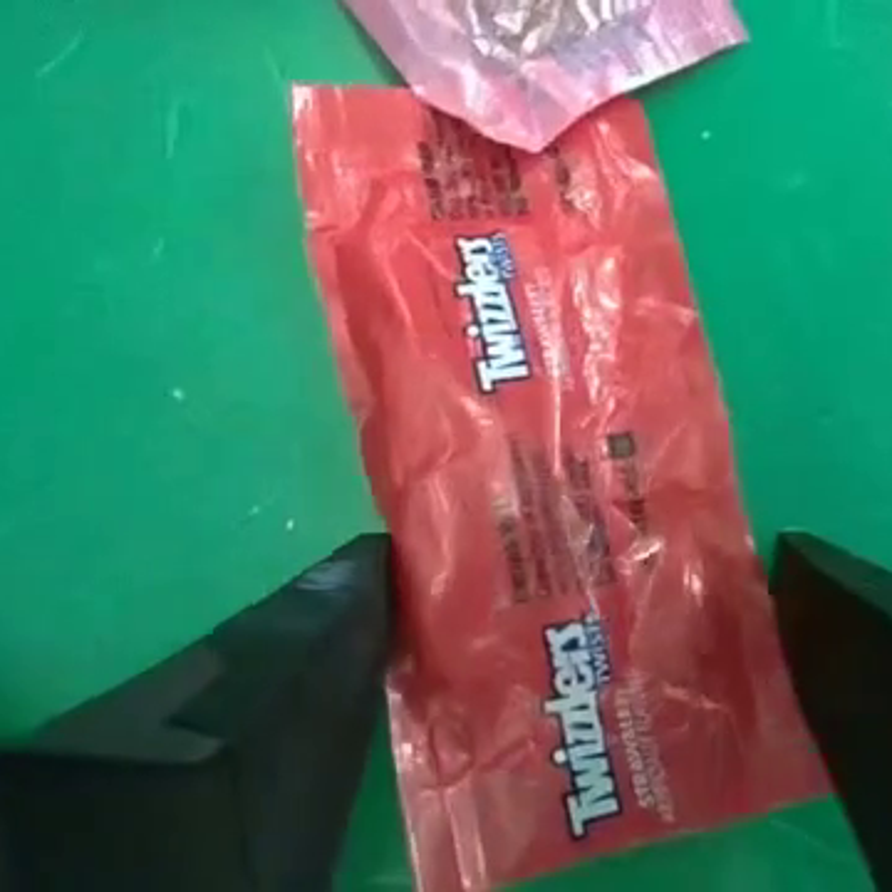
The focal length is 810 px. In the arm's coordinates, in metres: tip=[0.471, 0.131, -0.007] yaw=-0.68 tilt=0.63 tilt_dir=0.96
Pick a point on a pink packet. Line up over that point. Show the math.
Pink packet: at (531, 38)
Going straight down, the gripper lands at: (606, 577)
Offset right in the picture: about -0.010 m
Offset up in the picture: about 0.076 m
Picture right, in the arm's axes = (cos(yaw), sin(yaw)) = (cos(-0.68), sin(-0.68)) = (0.778, -0.629)
Picture up, in the arm's axes = (-sin(yaw), cos(yaw)) = (0.629, 0.778)
Move = offset right * picture right + offset up * picture up = -0.010 * (0.778, -0.629) + 0.076 * (0.629, 0.778) = (0.040, 0.065) m
New position = tip + move = (0.471, 0.131) + (0.040, 0.065) = (0.511, 0.196) m
Length of the move = sqrt(0.040^2 + 0.065^2) = 0.076 m
Already lined up (within 0.02 m)? 0.076 >= 0.02, so no
